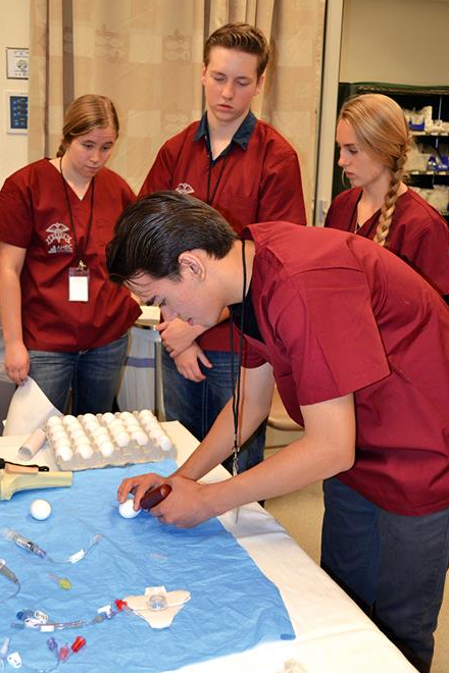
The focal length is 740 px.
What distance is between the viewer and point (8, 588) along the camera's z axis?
3.68 feet

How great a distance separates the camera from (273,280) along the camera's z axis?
1.07 meters

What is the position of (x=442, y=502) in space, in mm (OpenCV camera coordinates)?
(360, 274, 1222)

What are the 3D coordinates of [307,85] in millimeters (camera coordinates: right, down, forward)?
(362, -1096, 3221)

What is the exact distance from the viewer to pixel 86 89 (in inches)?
115

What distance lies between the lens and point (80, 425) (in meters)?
1.68

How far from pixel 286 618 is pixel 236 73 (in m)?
1.28

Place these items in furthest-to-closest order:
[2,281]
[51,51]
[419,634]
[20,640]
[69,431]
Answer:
[51,51], [2,281], [69,431], [419,634], [20,640]

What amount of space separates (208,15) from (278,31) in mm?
313

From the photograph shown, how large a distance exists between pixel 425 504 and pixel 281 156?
1007 mm

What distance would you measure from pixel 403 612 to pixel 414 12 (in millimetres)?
5390

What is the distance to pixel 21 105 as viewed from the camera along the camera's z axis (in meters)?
2.93

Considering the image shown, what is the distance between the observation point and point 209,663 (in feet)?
3.20

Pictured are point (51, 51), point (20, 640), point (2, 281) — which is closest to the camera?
point (20, 640)

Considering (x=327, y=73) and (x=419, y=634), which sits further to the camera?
(x=327, y=73)

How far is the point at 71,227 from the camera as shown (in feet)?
6.78

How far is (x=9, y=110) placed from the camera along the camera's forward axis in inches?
115

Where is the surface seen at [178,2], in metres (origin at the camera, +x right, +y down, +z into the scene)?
(-0.19, -1.37, 3.03)

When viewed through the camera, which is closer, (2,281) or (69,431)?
(69,431)

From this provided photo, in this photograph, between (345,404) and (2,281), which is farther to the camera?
(2,281)

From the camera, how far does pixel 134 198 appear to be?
2285 millimetres

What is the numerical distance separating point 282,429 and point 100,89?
154cm

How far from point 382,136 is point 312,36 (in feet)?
4.94
